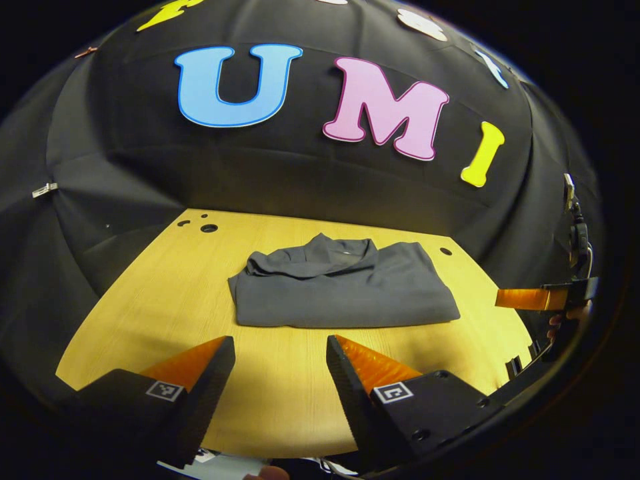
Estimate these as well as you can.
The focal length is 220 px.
How much distance lies between the folded garment @ x=343, y=290 and the surface at x=375, y=109, point to point?
About 0.528 m.
How far away from the viewer does the surface at x=120, y=229 sit?
About 0.485 m.
how far away is the folded garment @ x=343, y=290 from the camera in this shot
About 0.398 m.
Tell me the distance between the surface at x=415, y=239 and the surface at x=206, y=186.
About 0.760 m.
